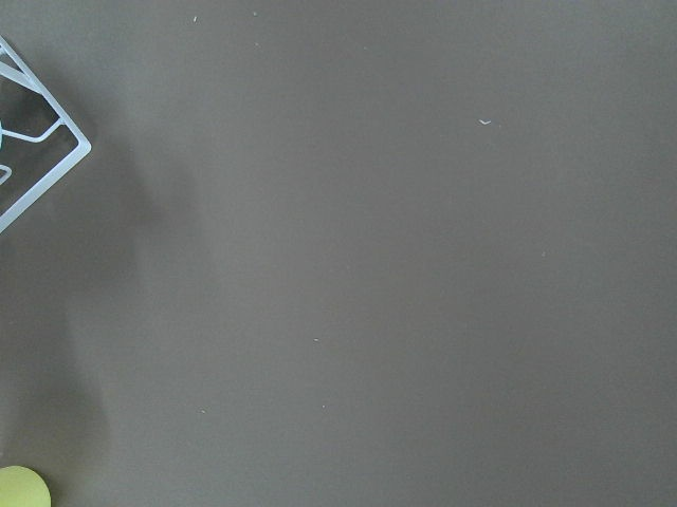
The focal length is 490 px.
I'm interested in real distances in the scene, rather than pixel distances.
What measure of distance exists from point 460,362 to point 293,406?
126 mm

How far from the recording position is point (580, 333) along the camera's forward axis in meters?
0.346

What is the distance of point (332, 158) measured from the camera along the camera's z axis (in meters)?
0.365

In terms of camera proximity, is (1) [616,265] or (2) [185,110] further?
(2) [185,110]

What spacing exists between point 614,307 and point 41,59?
471mm

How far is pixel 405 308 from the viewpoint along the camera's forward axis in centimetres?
35.7

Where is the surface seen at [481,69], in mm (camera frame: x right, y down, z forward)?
(104, -136, 357)

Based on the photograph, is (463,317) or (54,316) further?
(54,316)

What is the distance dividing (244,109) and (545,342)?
0.911 ft

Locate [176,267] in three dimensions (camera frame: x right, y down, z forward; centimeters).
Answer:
(-12.3, 0.9, 37.3)

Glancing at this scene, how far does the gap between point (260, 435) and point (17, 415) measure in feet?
0.633

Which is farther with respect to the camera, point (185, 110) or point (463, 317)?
point (185, 110)

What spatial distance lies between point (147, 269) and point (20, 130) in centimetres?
15.0

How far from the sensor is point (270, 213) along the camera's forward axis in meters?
0.368

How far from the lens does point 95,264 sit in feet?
1.242

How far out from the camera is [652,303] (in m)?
0.342

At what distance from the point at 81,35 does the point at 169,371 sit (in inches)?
10.69

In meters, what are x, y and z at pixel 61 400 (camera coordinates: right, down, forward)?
(-0.213, 0.111, 0.378)

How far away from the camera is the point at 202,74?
14.77 inches

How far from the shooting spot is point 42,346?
380mm

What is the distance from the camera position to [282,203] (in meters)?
0.367
